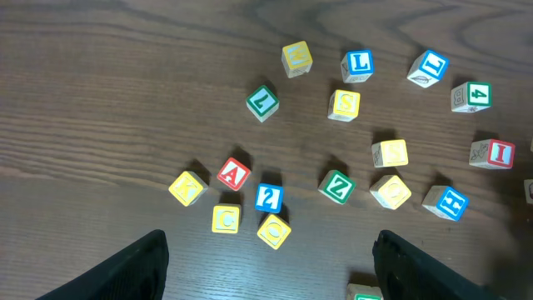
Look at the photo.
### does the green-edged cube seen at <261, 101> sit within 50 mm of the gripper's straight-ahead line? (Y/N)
Y.

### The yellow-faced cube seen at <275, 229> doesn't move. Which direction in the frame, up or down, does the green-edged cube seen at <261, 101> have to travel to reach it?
down

